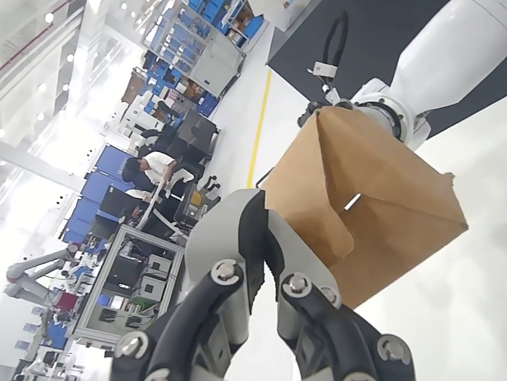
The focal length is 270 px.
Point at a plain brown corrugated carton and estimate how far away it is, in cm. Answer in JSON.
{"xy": [405, 214], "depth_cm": 12.0}
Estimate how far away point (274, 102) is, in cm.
337.8
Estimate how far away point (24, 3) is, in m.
5.41
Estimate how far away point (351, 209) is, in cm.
13.0
